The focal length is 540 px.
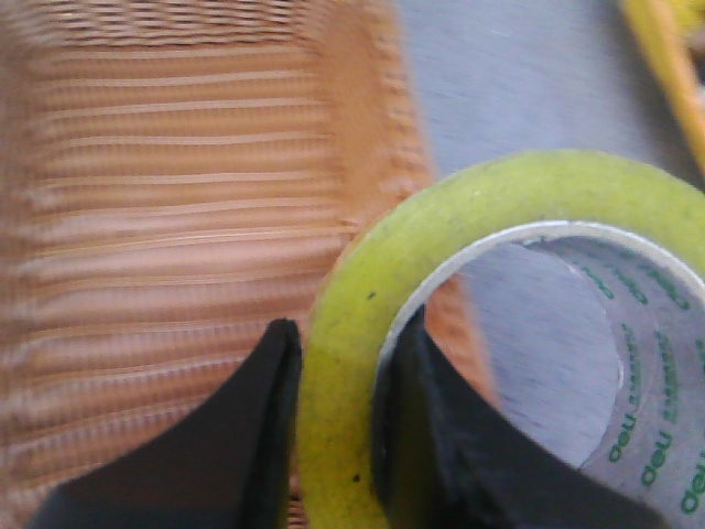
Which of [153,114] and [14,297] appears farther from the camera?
[153,114]

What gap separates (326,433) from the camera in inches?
4.31

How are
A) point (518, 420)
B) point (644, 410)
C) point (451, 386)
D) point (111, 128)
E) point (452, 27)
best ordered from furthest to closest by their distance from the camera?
point (452, 27)
point (111, 128)
point (518, 420)
point (644, 410)
point (451, 386)

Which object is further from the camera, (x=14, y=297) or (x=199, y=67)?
(x=199, y=67)

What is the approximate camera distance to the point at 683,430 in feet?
0.44

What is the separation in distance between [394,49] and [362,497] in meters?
0.25

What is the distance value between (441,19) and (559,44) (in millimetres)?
92

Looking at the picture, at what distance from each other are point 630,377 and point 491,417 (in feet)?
0.30

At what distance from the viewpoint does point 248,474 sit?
61 mm

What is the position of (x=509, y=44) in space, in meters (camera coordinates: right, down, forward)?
(0.117, -0.146, 0.407)

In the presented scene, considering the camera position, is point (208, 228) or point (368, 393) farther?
point (208, 228)

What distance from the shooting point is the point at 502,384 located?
30.7cm

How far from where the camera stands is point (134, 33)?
340 mm

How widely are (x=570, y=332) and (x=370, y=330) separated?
0.25 m

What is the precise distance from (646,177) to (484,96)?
0.961 feet

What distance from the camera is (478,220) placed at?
0.11 meters

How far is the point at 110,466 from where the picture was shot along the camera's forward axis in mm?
65

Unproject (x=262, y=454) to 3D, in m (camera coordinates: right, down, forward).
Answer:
(-0.012, 0.029, 0.073)

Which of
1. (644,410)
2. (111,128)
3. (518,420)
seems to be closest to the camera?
(644,410)

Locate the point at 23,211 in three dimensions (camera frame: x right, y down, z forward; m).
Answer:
(-0.176, -0.015, 0.291)

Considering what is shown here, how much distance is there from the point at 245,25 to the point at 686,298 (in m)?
0.31

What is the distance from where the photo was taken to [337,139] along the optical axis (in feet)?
1.08

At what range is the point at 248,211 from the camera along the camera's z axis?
31.3 cm
